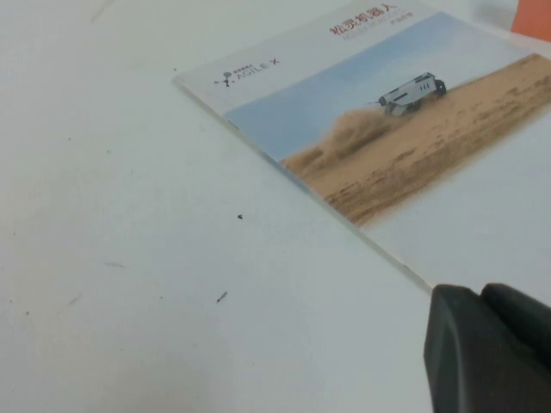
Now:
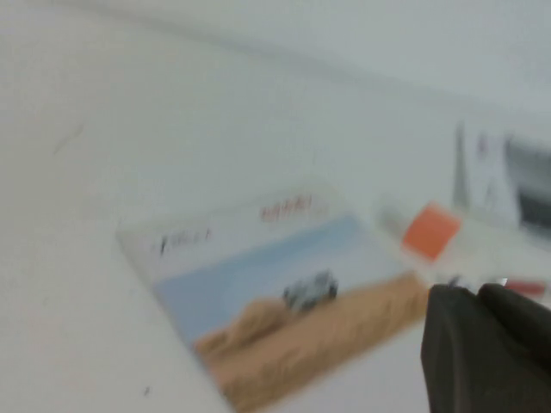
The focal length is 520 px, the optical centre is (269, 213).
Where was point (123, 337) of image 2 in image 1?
[202, 169]
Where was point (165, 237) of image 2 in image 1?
[228, 73]
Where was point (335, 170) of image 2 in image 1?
out of view
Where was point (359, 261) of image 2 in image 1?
[464, 55]
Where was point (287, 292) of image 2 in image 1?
[384, 98]
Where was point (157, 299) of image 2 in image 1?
[231, 129]
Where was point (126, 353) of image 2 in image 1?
[209, 183]
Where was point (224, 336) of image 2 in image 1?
[318, 151]
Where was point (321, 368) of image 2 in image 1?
[446, 164]
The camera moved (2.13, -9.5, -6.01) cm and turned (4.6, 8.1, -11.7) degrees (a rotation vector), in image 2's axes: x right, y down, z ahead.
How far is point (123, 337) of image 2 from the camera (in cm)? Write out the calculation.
In image 1: (202, 169)
Lens distortion: small
Without the rotation = (202, 169) rotated by (-4.6, -8.1, 11.7) degrees = (133, 189)
Parallax in y = 189 - 337 = -148 px
Pixels from centre = 189 - 213 = -24 px
Depth = (focal length × move down - pixels from centre × move ahead) / parallax = (520 × (-9.5) - (-24) × (-6.01)) / (-148) = (-4940 - 144.24) / (-148) = -5084.24 / (-148) = 34.4 cm
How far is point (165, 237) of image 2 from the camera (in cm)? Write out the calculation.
In image 1: (228, 73)
Lens distortion: small
Without the rotation = (228, 73) rotated by (-4.6, -8.1, 11.7) degrees = (180, 102)
Parallax in y = 102 - 237 = -135 px
Pixels from centre = 102 - 213 = -111 px
Depth = (focal length × move down - pixels from centre × move ahead) / parallax = (520 × (-9.5) - (-111) × (-6.01)) / (-135) = (-4940 - 667.11) / (-135) = -5607.11 / (-135) = 41.5 cm
